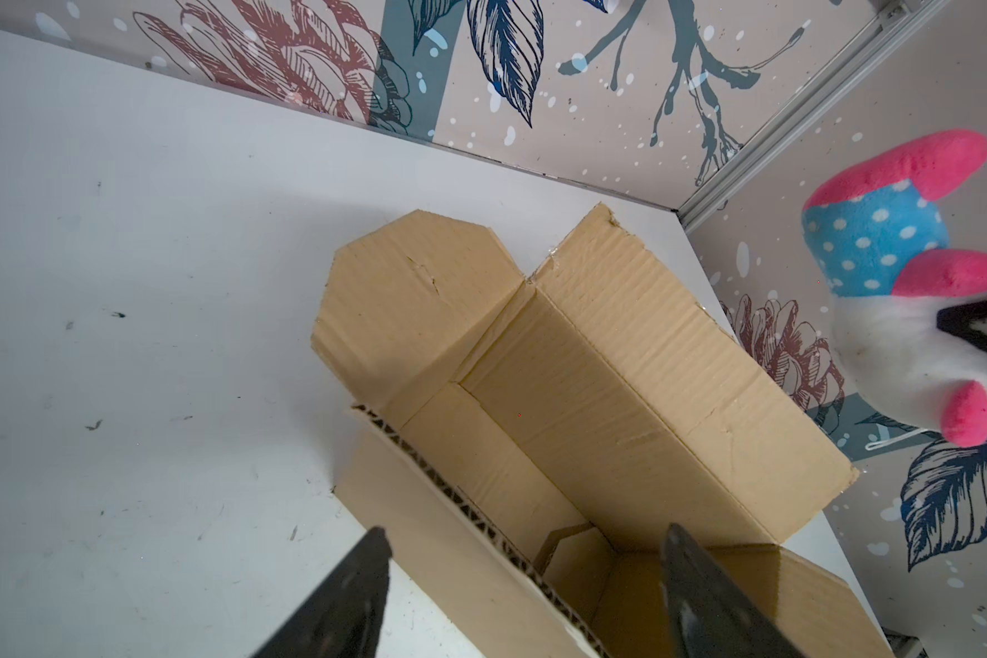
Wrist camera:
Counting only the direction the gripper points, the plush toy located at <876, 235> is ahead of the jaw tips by 18.8 centimeters.
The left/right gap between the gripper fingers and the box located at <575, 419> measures 4.4 centimeters to the right.
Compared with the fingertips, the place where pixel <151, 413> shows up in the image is higher.
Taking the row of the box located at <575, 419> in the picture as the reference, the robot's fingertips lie below it.
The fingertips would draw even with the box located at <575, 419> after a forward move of 17.0 centimeters.
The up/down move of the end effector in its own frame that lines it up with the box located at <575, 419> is 10.5 centimeters down.
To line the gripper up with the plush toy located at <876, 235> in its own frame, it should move 24.3 centimeters to the right and 2.5 centimeters up.
